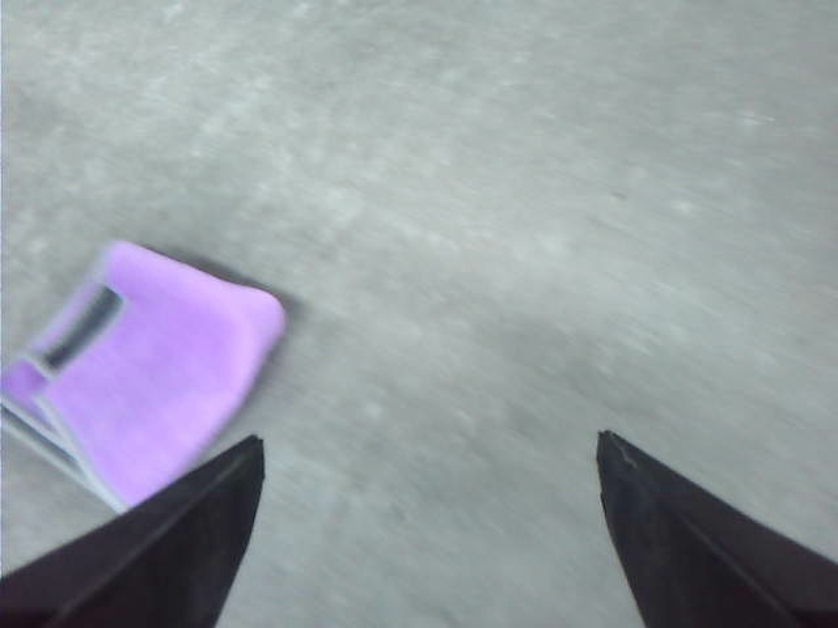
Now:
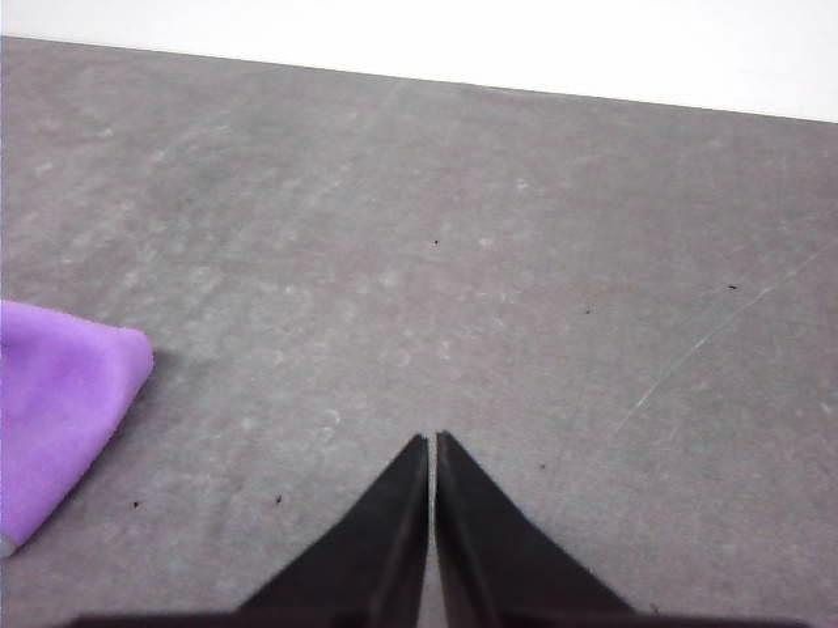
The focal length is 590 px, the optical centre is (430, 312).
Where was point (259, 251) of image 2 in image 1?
[406, 176]
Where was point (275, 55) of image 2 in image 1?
out of view
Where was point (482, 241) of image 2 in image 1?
[681, 205]
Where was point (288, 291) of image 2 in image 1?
[433, 240]
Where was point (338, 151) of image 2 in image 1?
[515, 29]
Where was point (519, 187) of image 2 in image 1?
[745, 125]
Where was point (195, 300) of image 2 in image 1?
[330, 234]
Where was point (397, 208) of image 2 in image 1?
[578, 135]
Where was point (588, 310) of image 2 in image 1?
[802, 340]
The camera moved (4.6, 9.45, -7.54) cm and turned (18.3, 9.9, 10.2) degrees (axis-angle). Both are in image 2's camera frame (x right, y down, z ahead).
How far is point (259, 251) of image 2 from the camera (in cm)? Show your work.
Same point in image 1: (406, 176)
Lens distortion: small
Corrected for the turn = (406, 176) rotated by (-18.3, -9.9, -10.2) degrees = (296, 381)
Disparity in y = 381 - 251 = 130 px
Pixels from centre = 381 - 312 = 69 px
Depth = (focal length · move down - pixels from centre · move ahead) / disparity = (590 · 9.45 - 69 · (-7.54)) / 130 = (5575.5 - (-520.26)) / 130 = 6095.76 / 130 = 46.9 cm
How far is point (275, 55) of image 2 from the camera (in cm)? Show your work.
Same point in image 1: out of view, so can't triangulate
Estimated depth ≈ 72.4 cm
